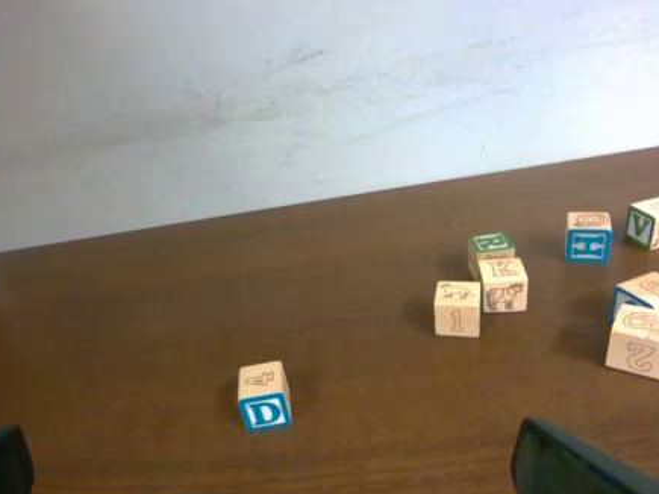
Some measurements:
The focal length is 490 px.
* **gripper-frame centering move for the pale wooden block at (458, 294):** Right by 12.9cm / down by 9.5cm
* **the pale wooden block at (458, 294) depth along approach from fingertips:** 23.8cm
